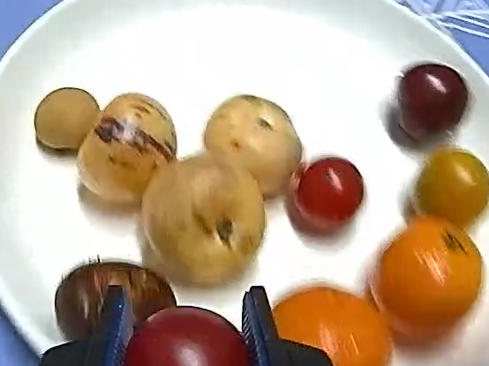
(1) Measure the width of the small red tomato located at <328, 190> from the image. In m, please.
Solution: About 0.031 m.
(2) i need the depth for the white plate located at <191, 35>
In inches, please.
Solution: About 11.4 in.
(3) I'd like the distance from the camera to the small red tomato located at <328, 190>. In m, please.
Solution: About 0.210 m.
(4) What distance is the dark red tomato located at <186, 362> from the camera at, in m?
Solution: About 0.100 m.
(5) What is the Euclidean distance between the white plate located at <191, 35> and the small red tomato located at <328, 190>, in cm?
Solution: About 12.6 cm.
